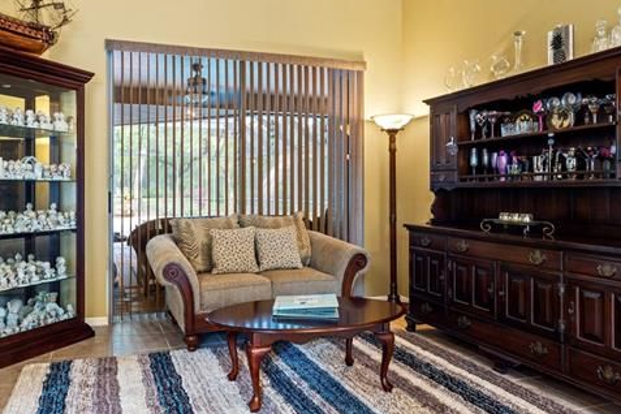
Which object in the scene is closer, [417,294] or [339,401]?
[339,401]

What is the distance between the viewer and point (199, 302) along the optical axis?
3.62m

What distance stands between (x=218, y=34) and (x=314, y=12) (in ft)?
3.35

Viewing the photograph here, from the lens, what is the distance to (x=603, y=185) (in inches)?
120

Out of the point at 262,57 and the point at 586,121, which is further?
the point at 262,57

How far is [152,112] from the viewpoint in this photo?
4.36 m

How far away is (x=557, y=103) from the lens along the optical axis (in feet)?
11.4

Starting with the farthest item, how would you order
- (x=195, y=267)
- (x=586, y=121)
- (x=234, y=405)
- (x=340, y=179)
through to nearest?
1. (x=340, y=179)
2. (x=195, y=267)
3. (x=586, y=121)
4. (x=234, y=405)

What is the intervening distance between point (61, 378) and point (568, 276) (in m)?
2.96

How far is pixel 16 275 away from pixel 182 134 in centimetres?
181

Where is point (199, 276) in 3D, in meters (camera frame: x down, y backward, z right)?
(0.53, -3.88, -0.86)

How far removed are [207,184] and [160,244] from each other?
2.93ft

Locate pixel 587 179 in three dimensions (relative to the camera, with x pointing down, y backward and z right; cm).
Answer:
(-17, -317, 158)

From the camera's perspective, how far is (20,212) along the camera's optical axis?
3.49 meters

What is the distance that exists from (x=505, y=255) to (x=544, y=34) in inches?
64.3

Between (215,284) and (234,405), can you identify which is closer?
(234,405)

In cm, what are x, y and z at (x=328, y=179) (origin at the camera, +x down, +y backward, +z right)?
(-28, -509, 16)

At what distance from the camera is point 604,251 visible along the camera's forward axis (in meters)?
2.77

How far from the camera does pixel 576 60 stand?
3.14 meters

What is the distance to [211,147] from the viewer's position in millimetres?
4610

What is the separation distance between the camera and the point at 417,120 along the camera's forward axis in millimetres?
5152

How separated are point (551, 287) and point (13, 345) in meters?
3.34

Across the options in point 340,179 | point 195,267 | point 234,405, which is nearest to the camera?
point 234,405
